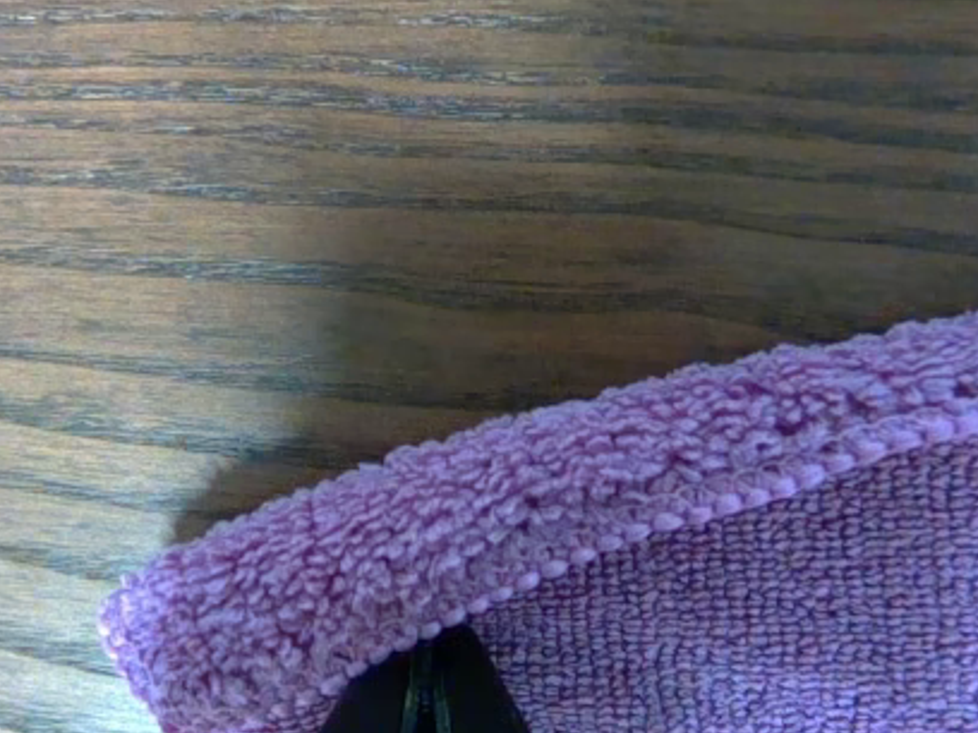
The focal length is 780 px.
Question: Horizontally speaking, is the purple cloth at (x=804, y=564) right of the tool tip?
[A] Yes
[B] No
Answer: A

